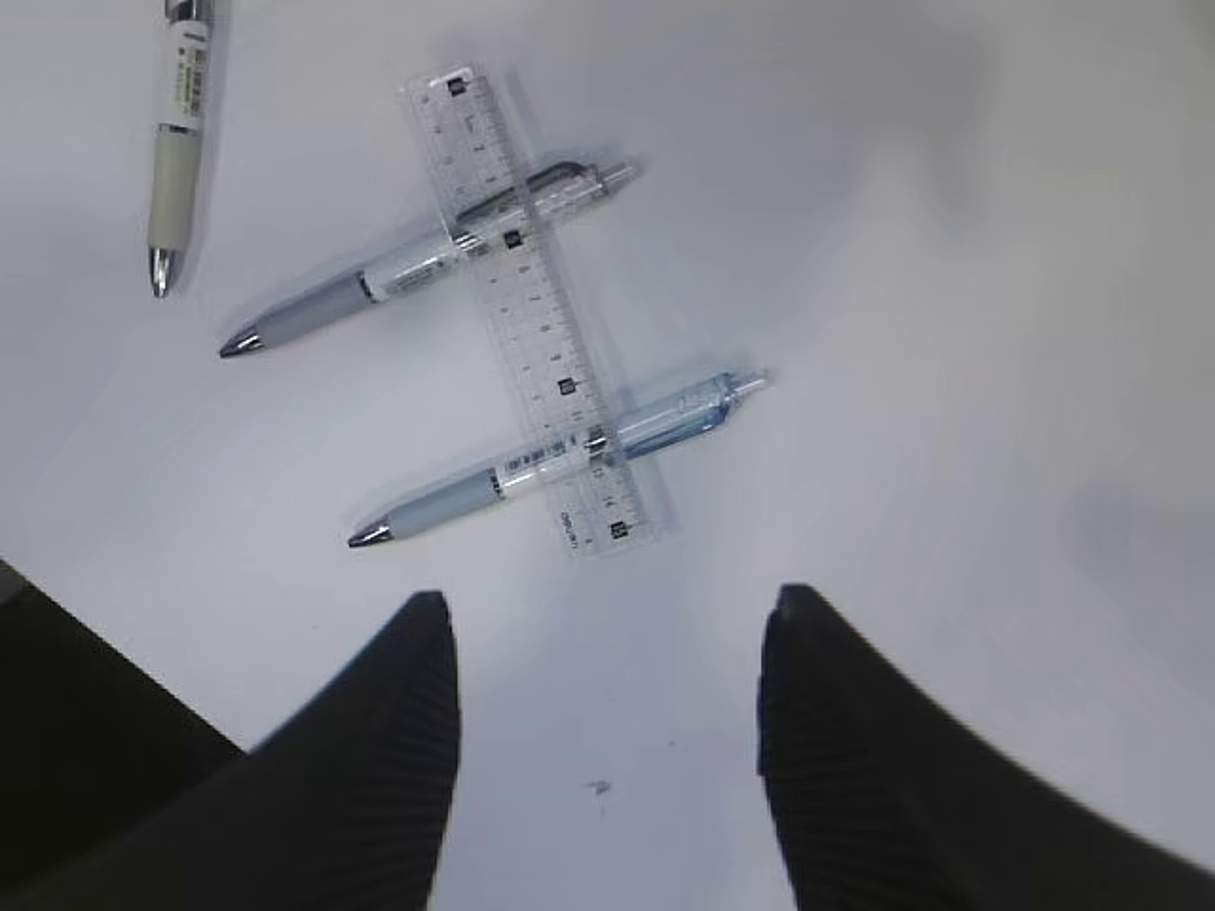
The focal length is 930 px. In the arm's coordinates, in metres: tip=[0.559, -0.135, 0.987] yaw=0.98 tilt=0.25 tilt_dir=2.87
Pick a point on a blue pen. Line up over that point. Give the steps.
Blue pen: at (697, 409)
Spot straight below the gripper: (637, 385)
Gap right in the image ≈ 0.021 m
Gap up in the image ≈ -0.005 m
Image right, in the arm's axes = (cos(yaw), sin(yaw)) = (cos(0.98), sin(0.98)) = (0.557, 0.830)
Image up, in the arm's axes = (-sin(yaw), cos(yaw)) = (-0.830, 0.557)
Move = gap right × image right + gap up × image up = 0.021 × (0.557, 0.830) + (-0.005) × (-0.830, 0.557) = (0.016, 0.015) m
Goal = tip + move = (0.559, -0.135) + (0.016, 0.015) = (0.575, -0.120) m
Length of the move = √(0.016² + 0.015²) = 0.022 m
Lined up before the move (within 0.02 m)? 0.022 ≥ 0.02, so no
